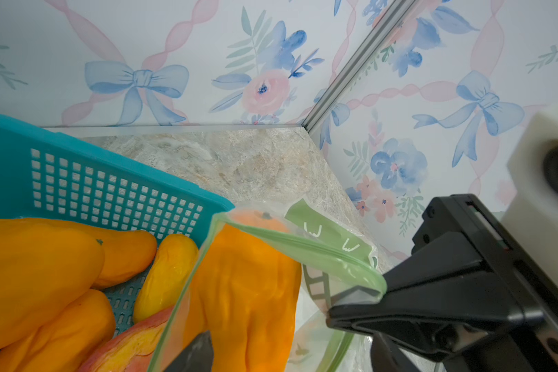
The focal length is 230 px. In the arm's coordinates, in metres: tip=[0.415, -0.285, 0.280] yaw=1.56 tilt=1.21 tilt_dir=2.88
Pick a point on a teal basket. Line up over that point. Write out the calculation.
Teal basket: at (37, 173)
Going straight down, the gripper lands at: (252, 355)
Offset right in the image ≈ -0.189 m
Offset up in the image ≈ 0.156 m
Image right, in the arm's axes = (cos(yaw), sin(yaw)) = (cos(1.56), sin(1.56)) = (0.011, 1.000)
Image up, in the arm's axes = (-sin(yaw), cos(yaw)) = (-1.000, 0.011)
Move = offset right * image right + offset up * image up = -0.189 * (0.011, 1.000) + 0.156 * (-1.000, 0.011) = (-0.158, -0.187) m
Target = tip + move = (0.415, -0.285) + (-0.158, -0.187) = (0.257, -0.472) m
Length of the move = sqrt((-0.158)^2 + (-0.187)^2) = 0.245 m
Lined up already (within 0.02 m)? 0.245 >= 0.02, so no
